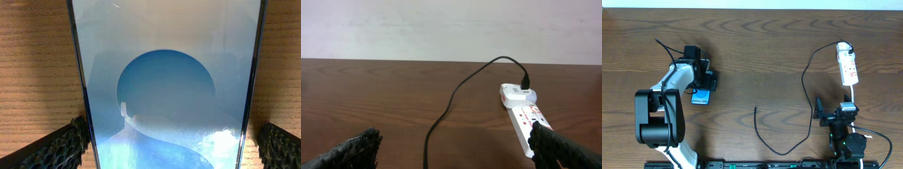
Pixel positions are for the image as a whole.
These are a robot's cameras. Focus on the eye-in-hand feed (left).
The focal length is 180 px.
Q1. Lateral shift needed to align the end effector with the phone seen at (x=167, y=80)?
A1. left by 2 mm

Q2. Up or down in the image to point at the phone seen at (x=167, y=80)?
(1) up
(2) down
A2. 1

